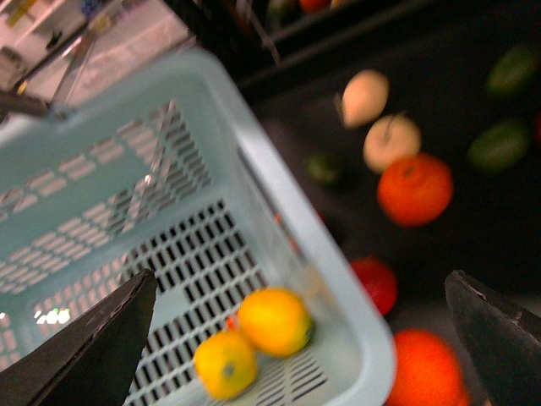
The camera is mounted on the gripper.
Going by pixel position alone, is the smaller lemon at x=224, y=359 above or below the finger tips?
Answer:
Below.
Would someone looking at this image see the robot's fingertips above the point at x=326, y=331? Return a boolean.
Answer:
True.
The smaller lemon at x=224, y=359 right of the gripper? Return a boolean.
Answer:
False
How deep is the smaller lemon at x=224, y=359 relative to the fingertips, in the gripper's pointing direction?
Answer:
119 millimeters.
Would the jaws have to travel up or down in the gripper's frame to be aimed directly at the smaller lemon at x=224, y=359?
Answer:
Down.
